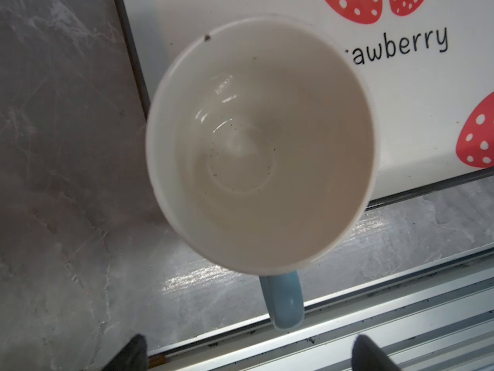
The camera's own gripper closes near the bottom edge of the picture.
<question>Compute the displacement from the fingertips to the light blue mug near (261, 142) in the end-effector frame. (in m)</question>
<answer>Right 0.010 m, then up 0.038 m, then forward 0.120 m.</answer>
